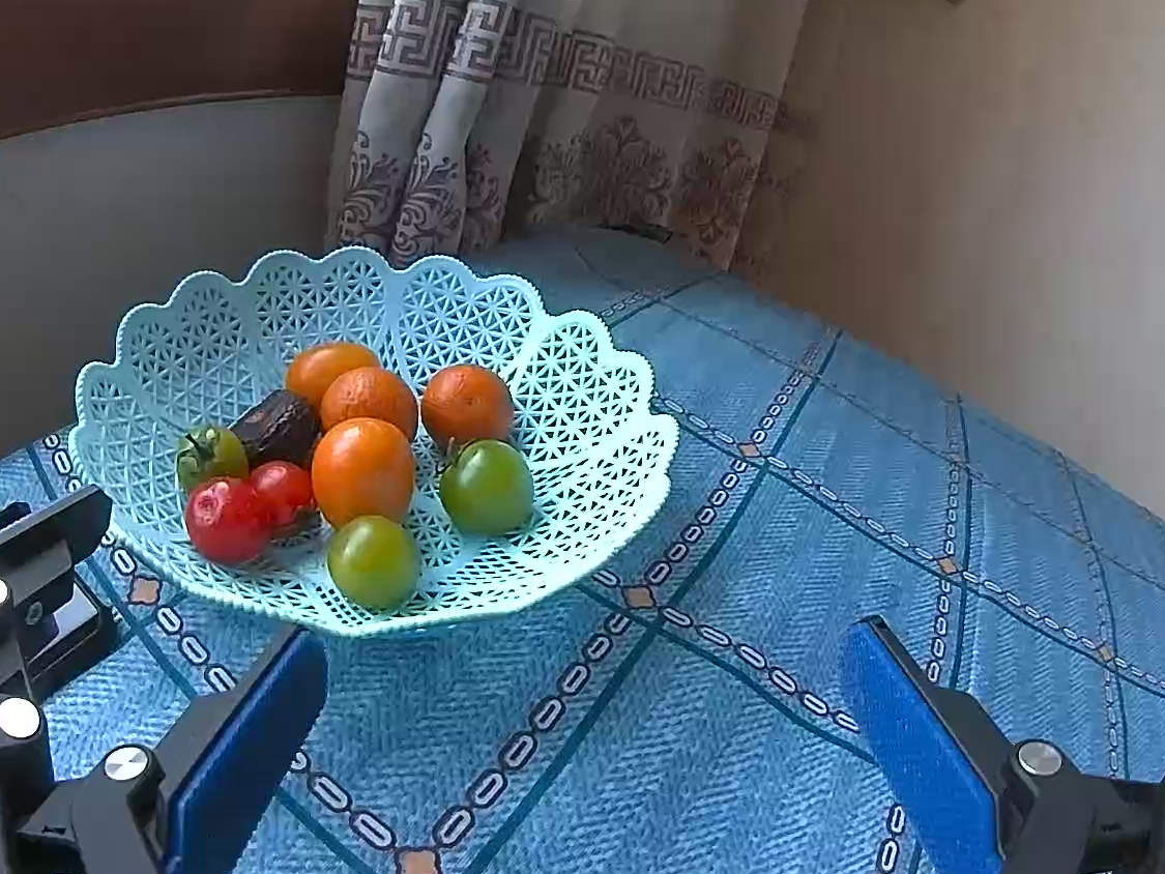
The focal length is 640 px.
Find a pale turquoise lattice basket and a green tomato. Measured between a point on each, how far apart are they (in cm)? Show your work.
Pale turquoise lattice basket: at (200, 356), depth: about 23.5 cm
Green tomato: at (482, 487), depth: about 22.3 cm
Difference across the image: about 13.7 cm
Depth difference = 23.5 - 22.3 = 1.2 cm
Total distance = sqrt(difference across the image^2 + depth difference^2) = sqrt(13.7^2 + 1.2^2) = 13.8 cm
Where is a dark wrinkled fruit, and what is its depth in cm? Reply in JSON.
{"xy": [280, 431], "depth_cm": 21.7}
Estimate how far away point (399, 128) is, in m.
0.323
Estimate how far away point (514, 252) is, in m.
0.434
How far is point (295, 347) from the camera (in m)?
0.274
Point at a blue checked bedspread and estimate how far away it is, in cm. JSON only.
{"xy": [596, 847], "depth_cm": 15.4}
